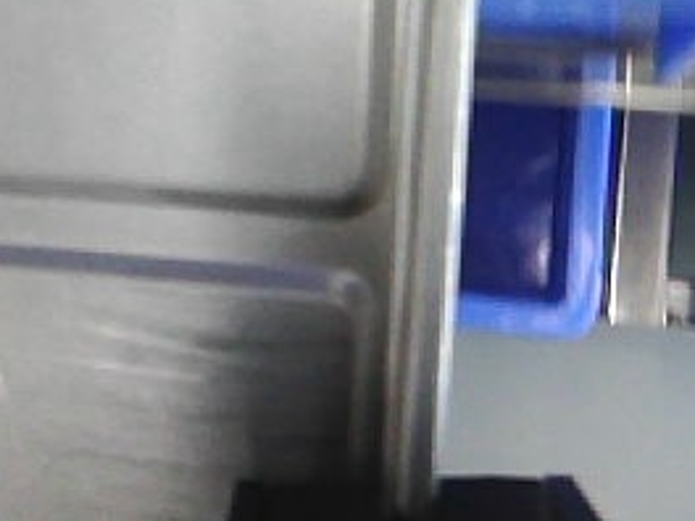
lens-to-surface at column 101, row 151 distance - 12.0 centimetres
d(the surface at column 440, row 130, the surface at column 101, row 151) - 3.1 centimetres
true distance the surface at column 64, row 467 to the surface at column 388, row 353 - 3.3 centimetres
